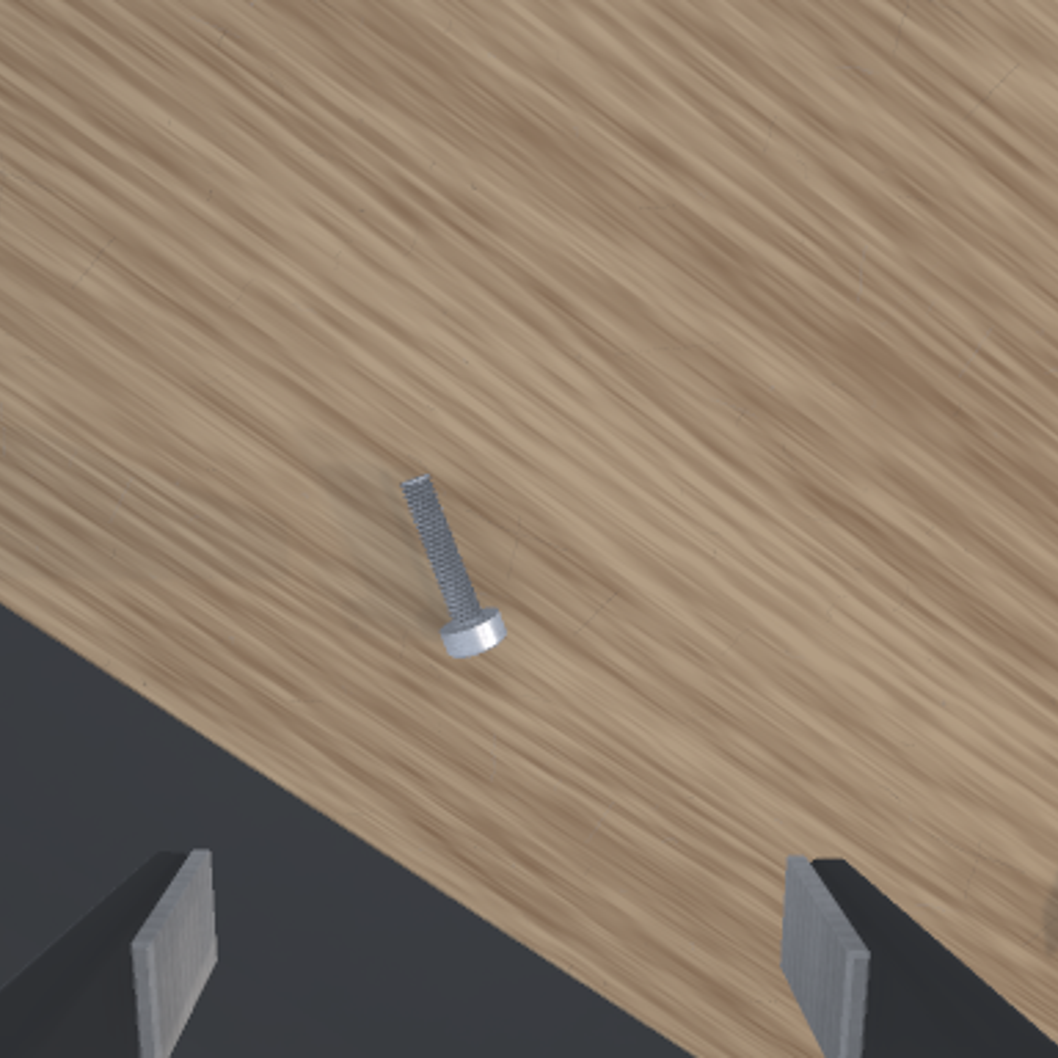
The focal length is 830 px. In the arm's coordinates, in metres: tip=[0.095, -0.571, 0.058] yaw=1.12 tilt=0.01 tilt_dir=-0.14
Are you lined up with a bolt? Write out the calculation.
Bolt: at (467, 613)
Where the gripper would land: (493, 601)
Error right in the image ≈ -0.008 m
Error up in the image ≈ 0.001 m
Image right, in the arm's axes = (cos(yaw), sin(yaw)) = (cos(1.12), sin(1.12)) = (0.436, 0.900)
Image up, in the arm's axes = (-sin(yaw), cos(yaw)) = (-0.900, 0.436)
Move = error right · image right + error up · image up = -0.008 · (0.436, 0.900) + 0.001 · (-0.900, 0.436) = (-0.004, -0.007) m
Goal = tip + move = (0.095, -0.571) + (-0.004, -0.007) = (0.091, -0.578) m
Distance to move = √((-0.004)² + (-0.007)²) = 0.008 m
Lined up (within 0.02 m)? 0.008 < 0.02, so yes
